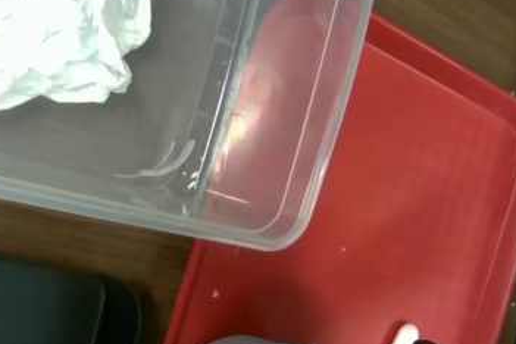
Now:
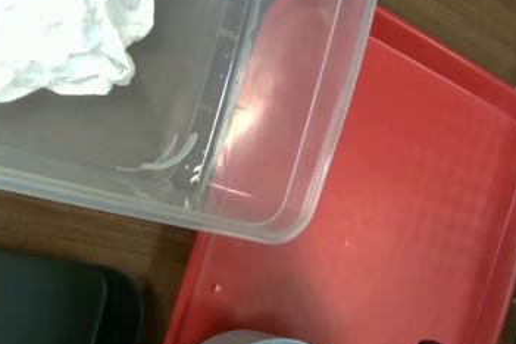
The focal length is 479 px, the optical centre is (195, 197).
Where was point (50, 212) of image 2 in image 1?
[48, 219]
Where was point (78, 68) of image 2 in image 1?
[76, 75]
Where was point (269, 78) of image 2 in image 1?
[266, 85]
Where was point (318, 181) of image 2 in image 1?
[314, 188]
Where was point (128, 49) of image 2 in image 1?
[125, 57]
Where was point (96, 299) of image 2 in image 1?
[94, 305]
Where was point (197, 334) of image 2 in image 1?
[195, 340]
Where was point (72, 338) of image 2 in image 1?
out of view
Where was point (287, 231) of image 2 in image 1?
[284, 237]
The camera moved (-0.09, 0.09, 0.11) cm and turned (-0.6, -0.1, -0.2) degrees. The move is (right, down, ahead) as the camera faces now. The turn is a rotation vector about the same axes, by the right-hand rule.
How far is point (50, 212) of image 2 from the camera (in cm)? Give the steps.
Match in image 1: (48, 219)
Lens distortion: small
With the camera's turn undone = (48, 219) rotated by (0.6, 0.1, 0.2) degrees = (49, 213)
Parallax in x = 49 - 50 = -1 px, too small to triangulate
Depth by eye ≈ 26.1 cm
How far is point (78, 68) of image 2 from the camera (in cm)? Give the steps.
Match in image 1: (76, 75)
Lens distortion: small
With the camera's turn undone = (76, 75) rotated by (0.6, 0.1, 0.2) degrees = (77, 69)
Parallax in x = 77 - 78 = -1 px, too small to triangulate
Depth by eye ≈ 22.2 cm
